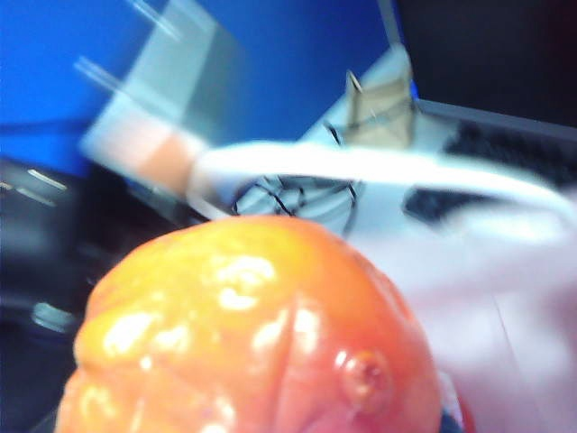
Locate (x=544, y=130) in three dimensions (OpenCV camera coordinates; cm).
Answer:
(20.4, -6.9, 33.4)

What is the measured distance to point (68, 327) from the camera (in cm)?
14.4

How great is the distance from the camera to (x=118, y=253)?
0.145 metres

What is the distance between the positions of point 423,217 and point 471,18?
0.783 feet

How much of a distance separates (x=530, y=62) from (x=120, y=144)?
0.302 metres

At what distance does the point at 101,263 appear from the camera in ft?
0.464

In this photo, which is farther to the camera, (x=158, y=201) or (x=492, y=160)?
(x=492, y=160)

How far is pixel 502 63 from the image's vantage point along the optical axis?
309 millimetres

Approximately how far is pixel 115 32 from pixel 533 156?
46.0 centimetres

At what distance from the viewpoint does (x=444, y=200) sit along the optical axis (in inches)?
18.38

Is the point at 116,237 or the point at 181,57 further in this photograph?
the point at 116,237

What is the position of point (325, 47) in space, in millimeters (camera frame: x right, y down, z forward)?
(47, -252, 618)

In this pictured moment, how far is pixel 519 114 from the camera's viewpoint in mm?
337

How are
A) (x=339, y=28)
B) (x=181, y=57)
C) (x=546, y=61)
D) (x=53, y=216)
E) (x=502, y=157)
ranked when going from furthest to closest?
(x=339, y=28)
(x=502, y=157)
(x=546, y=61)
(x=53, y=216)
(x=181, y=57)

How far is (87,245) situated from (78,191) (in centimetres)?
2.4

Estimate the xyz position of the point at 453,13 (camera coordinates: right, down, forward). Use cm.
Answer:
(11.7, -14.8, 30.2)

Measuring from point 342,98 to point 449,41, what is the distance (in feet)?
1.205

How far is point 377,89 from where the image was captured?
635mm

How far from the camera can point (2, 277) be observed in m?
0.138

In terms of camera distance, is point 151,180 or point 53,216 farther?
point 53,216

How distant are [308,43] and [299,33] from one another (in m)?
0.023

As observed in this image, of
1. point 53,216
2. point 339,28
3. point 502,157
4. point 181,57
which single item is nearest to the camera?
point 181,57

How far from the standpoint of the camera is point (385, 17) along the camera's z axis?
66.0 cm
